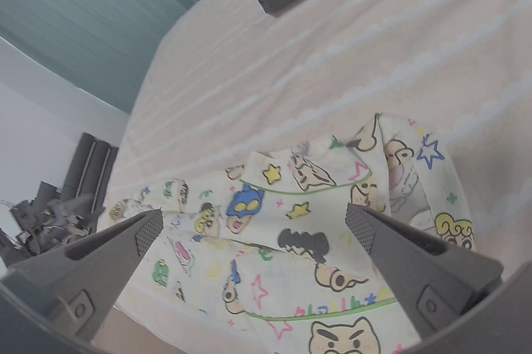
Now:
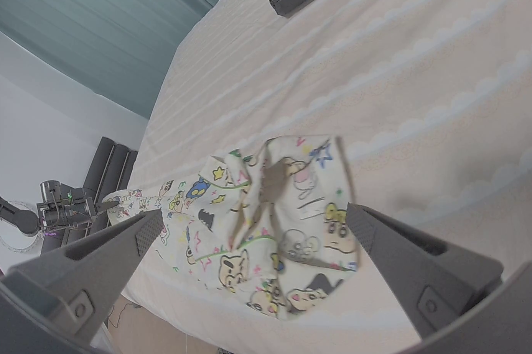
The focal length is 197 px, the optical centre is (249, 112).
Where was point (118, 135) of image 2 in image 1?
[99, 130]
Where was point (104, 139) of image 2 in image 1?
[84, 135]
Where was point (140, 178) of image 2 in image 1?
[119, 181]
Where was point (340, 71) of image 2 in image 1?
[333, 81]
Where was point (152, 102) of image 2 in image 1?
[133, 98]
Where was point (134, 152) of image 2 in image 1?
[115, 149]
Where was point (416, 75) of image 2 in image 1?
[416, 92]
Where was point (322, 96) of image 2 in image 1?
[312, 108]
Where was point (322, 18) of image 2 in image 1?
[314, 19]
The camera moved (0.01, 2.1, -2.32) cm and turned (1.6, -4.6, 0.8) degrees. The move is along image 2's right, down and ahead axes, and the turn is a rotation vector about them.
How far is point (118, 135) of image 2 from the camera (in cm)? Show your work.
In image 1: (99, 130)
Lens distortion: too large to triangulate
Depth by eye: about 202.6 cm
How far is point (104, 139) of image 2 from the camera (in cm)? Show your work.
In image 1: (84, 135)
Lens distortion: too large to triangulate
Depth by eye: about 186.9 cm
